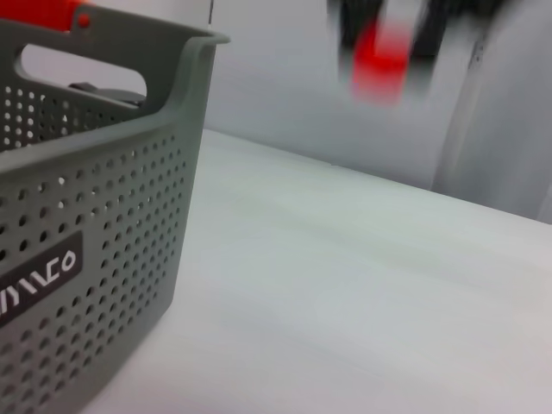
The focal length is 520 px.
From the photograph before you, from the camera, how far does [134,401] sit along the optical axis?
0.974 feet

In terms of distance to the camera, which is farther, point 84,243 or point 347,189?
point 347,189

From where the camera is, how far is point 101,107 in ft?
1.281

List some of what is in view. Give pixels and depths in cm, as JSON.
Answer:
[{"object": "red block", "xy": [380, 65], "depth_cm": 78.7}, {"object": "table", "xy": [345, 285], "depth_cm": 46.7}]

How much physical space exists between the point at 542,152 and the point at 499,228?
0.608 feet

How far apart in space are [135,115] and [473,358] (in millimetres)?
309

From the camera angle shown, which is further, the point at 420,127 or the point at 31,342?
the point at 420,127

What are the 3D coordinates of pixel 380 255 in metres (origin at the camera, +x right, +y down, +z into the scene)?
(0.113, 0.046, 0.537)

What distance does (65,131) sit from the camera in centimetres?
40.6

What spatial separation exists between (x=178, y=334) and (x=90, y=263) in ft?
0.434

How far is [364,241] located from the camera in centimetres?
56.4

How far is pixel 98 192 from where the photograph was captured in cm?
23.1

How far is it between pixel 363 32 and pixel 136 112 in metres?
0.498

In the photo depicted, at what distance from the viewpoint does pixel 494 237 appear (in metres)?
0.646

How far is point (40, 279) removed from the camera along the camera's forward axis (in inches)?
8.30

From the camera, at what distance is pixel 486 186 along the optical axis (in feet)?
2.674

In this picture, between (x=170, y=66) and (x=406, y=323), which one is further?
(x=406, y=323)

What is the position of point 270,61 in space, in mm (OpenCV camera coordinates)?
(0, -234, 825)
